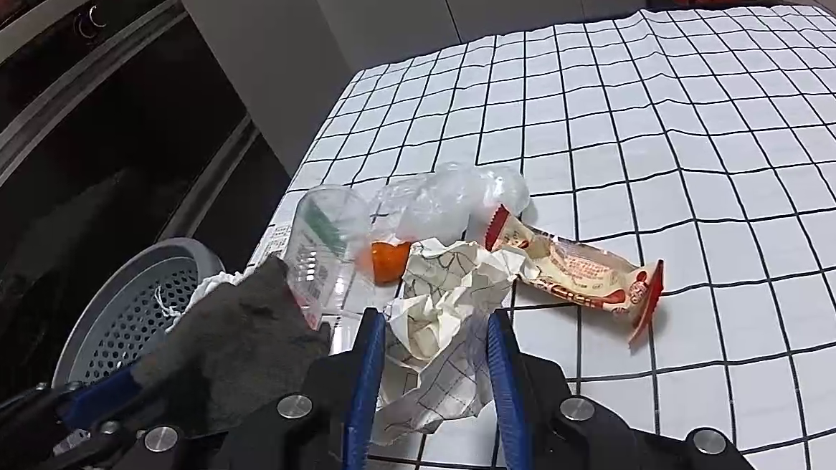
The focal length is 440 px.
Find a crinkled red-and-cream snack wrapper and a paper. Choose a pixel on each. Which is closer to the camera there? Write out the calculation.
Crinkled red-and-cream snack wrapper: pixel (589, 276), depth ≈ 23.3 cm
Paper: pixel (433, 380), depth ≈ 11.7 cm
Depths: 11.7 < 23.3
Answer: paper
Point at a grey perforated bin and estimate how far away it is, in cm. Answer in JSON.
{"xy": [122, 322], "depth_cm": 42.2}
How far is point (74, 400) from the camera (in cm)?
12.3
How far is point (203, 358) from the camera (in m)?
0.155
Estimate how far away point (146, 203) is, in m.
0.571
